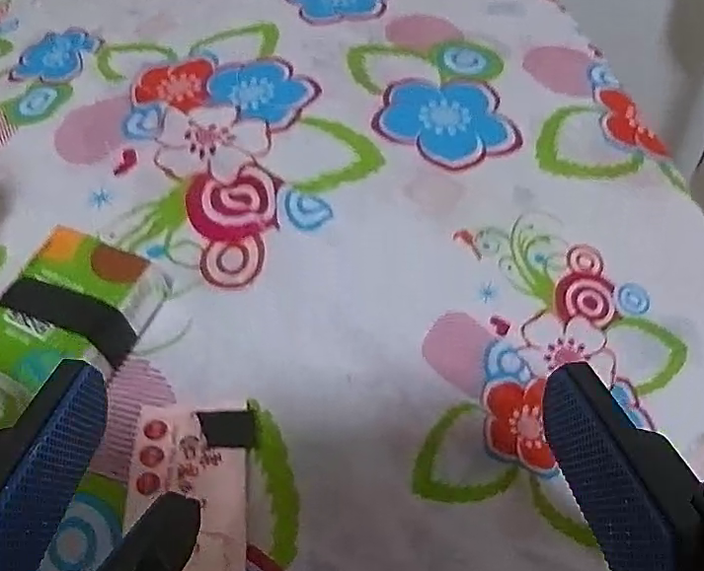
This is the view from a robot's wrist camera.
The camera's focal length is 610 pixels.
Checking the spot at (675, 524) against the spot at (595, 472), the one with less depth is the spot at (675, 524).
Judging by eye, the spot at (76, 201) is eleven inches from the camera.
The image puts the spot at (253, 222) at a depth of eleven inches.
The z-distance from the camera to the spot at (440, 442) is eight inches.
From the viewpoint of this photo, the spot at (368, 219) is eleven inches away.
